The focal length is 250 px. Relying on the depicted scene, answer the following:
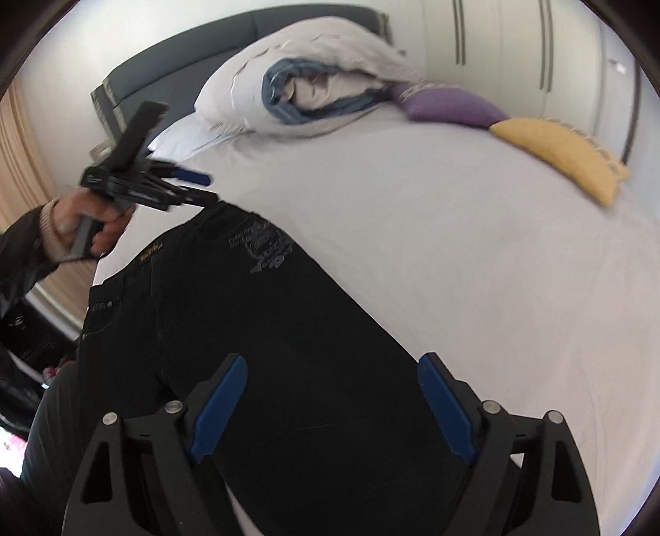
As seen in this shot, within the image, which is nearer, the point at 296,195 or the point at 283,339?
the point at 283,339

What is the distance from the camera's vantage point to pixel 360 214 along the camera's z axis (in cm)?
32.5

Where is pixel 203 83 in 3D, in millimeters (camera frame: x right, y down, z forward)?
(-591, -926, 788)

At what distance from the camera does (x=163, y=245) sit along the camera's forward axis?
342mm

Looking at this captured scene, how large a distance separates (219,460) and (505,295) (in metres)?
0.302

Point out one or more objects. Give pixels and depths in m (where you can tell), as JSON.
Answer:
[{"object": "yellow cushion", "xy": [561, 156]}, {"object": "white bed", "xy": [433, 247], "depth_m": 0.269}, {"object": "purple cushion", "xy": [449, 105], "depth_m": 0.507}]

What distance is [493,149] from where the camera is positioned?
419 mm

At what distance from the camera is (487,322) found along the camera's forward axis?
201 mm

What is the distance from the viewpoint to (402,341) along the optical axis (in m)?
0.208

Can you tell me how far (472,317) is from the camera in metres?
0.208

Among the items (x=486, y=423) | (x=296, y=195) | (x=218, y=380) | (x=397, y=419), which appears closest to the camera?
(x=486, y=423)

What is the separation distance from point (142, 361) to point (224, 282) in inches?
5.29

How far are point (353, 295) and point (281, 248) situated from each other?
0.339 ft

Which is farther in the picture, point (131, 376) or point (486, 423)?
point (131, 376)

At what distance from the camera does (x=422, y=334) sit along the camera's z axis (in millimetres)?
209

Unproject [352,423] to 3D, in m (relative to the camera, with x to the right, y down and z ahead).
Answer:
(0.016, 0.103, 0.169)

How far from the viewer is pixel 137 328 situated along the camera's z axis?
24.4 centimetres

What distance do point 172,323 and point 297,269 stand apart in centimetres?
15.5
